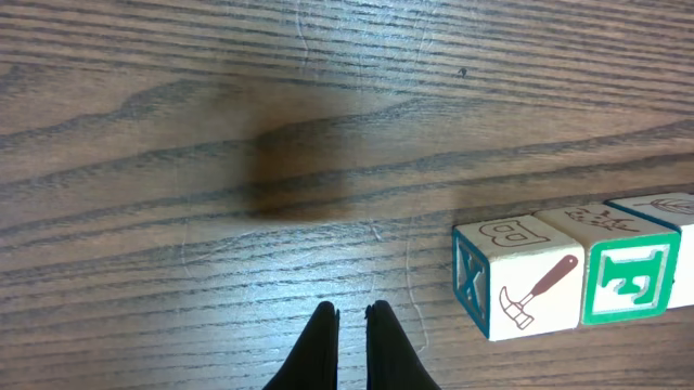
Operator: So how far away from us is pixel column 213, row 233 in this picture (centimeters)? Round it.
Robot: Around 12 centimeters.
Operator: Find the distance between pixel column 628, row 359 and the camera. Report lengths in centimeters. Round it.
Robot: It's about 16 centimeters away.
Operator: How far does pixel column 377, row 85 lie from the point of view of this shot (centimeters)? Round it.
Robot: 11 centimeters or so.
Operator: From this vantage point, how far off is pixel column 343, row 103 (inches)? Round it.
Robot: Looks like 5 inches.
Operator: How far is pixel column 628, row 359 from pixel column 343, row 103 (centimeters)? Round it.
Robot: The distance is about 17 centimeters.
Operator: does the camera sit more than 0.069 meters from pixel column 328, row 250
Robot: Yes.
